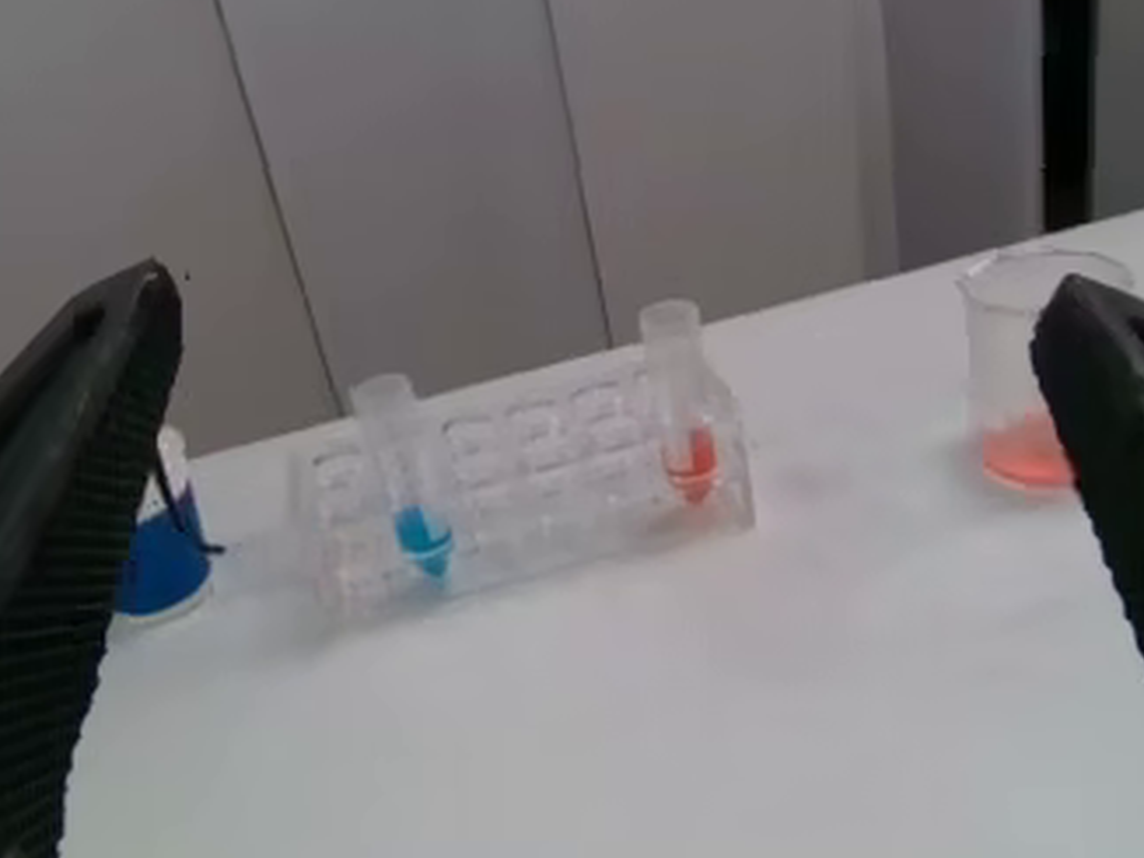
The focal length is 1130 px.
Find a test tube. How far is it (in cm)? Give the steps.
Pixel: (407, 453)
Edges: (382, 375), (446, 568)
Apparent size = sqrt((446 - 382)**2 + (568 - 375)**2) = 203 px
Real size ~ 10.6 cm
Depth = focal length * real size / apparent size = 1130 * 10.6 / 203 = 59.0 cm
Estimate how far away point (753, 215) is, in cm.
138.5
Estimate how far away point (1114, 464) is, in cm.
10.2
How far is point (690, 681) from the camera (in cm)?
50.8
